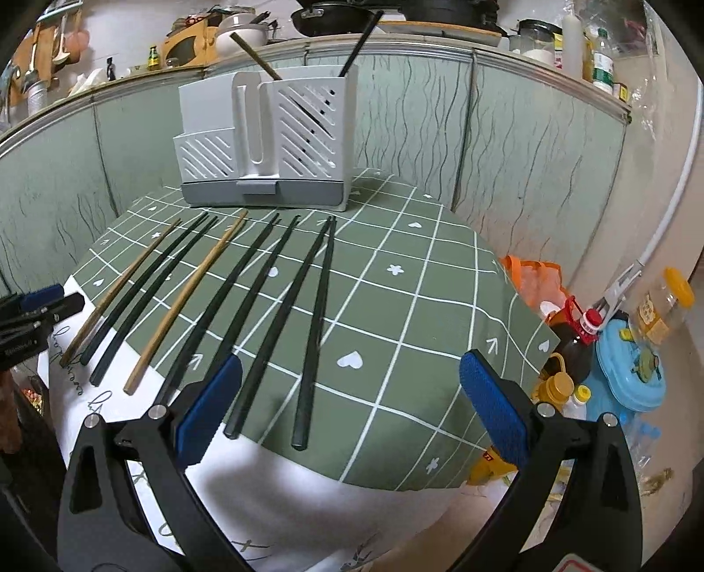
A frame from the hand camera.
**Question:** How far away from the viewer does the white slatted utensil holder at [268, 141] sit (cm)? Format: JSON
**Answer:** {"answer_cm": 27.7}

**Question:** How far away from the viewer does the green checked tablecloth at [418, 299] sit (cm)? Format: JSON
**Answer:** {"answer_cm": 20.9}

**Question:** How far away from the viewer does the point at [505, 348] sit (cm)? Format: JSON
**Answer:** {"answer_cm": 19.1}

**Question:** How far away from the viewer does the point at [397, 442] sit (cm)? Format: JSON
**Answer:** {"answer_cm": 13.0}

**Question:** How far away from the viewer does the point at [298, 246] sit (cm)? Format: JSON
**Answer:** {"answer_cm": 26.1}

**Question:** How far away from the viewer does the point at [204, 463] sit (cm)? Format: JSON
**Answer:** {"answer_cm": 10.7}

